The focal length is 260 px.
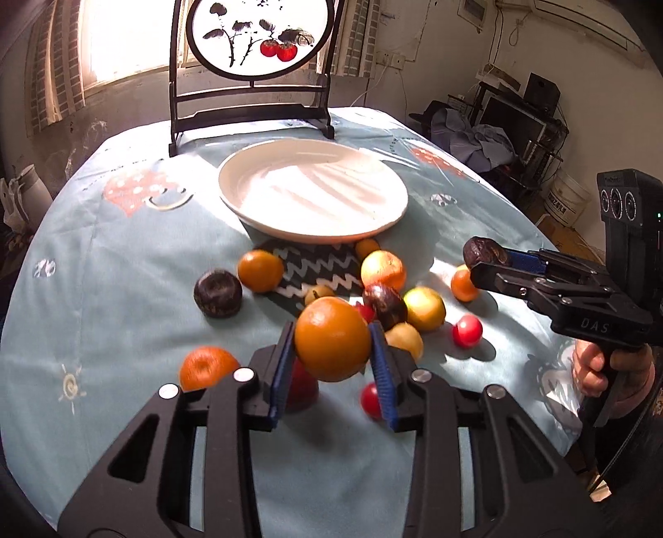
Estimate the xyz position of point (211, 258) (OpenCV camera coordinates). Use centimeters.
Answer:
(-12.3, -0.4, 24.0)

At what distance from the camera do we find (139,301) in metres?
0.189

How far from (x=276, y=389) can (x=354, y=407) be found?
11.8cm

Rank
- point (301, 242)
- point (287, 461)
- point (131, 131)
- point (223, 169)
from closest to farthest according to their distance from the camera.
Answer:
point (287, 461), point (301, 242), point (223, 169), point (131, 131)

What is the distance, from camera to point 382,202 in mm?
345

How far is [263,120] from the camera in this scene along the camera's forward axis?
19.67 inches

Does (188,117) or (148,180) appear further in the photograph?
(188,117)

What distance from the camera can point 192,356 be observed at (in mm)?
142

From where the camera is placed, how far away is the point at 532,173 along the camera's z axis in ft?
3.323

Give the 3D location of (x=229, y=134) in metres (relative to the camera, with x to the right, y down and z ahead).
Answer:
(-0.223, -0.279, 0.473)

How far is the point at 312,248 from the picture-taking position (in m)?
0.274

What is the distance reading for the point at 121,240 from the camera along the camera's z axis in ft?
0.744

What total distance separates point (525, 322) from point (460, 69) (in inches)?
65.49

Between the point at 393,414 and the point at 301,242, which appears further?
the point at 301,242

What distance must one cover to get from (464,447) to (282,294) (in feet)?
0.695

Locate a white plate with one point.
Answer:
(249, 207)

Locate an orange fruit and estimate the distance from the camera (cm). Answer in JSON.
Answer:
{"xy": [332, 338], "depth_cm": 10.0}

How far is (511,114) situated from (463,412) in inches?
67.05

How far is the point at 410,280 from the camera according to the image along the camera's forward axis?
0.265 meters
